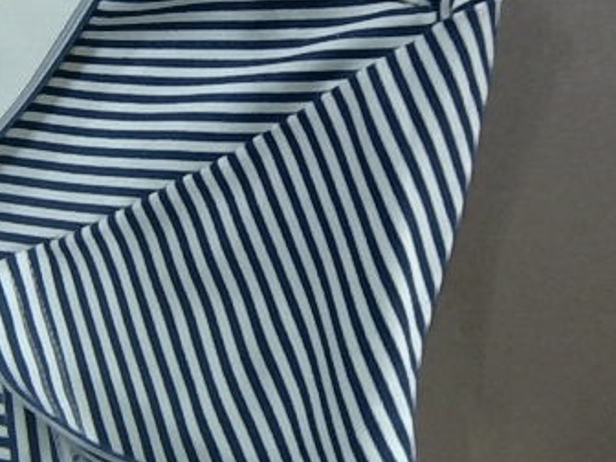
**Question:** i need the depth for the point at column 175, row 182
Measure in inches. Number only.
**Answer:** 10.0

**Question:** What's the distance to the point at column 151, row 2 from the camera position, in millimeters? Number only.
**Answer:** 259

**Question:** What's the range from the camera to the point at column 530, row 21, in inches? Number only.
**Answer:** 9.3

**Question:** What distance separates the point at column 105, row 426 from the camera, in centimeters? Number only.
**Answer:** 24.9

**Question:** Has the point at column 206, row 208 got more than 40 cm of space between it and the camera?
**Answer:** no

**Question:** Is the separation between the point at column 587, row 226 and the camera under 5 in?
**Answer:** no

